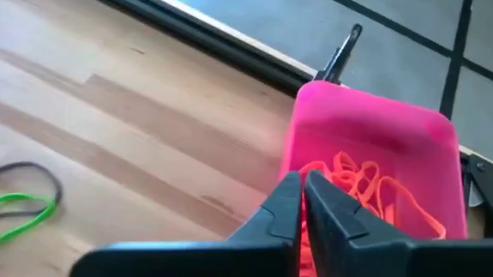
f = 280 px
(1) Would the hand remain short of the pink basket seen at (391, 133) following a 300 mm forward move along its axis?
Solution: No
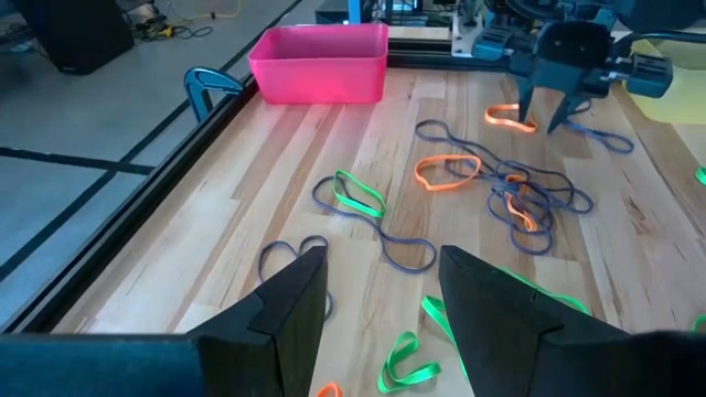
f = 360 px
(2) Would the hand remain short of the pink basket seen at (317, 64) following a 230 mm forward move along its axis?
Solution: Yes
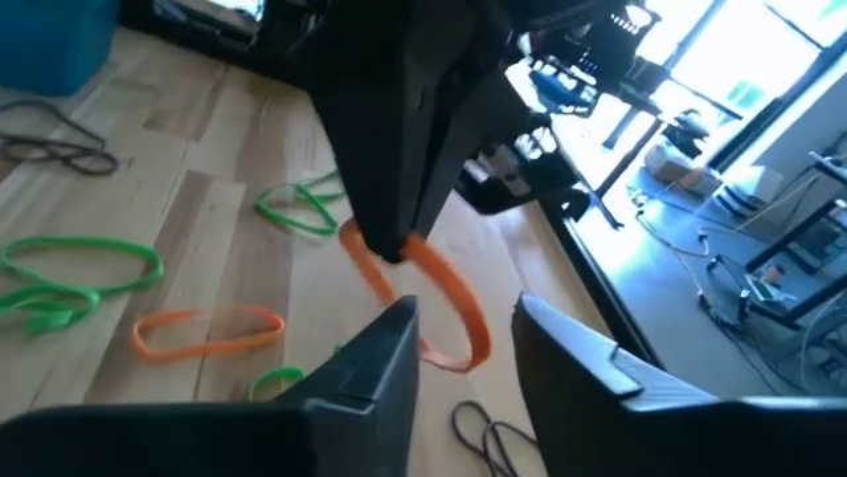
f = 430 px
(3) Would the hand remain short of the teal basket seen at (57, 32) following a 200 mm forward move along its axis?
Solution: Yes
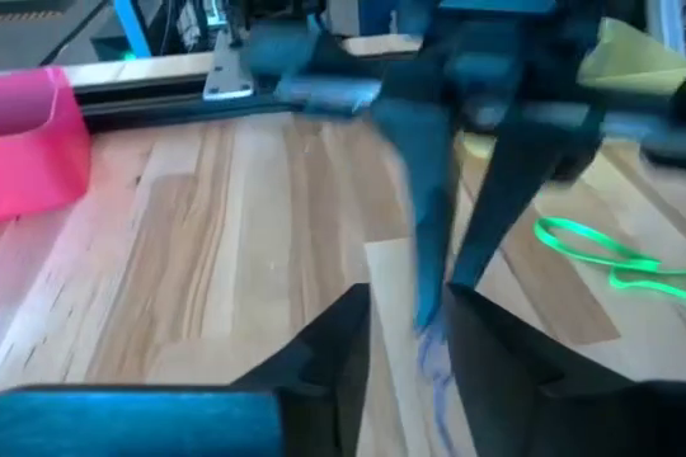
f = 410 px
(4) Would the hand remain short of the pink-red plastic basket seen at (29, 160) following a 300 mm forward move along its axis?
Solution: No
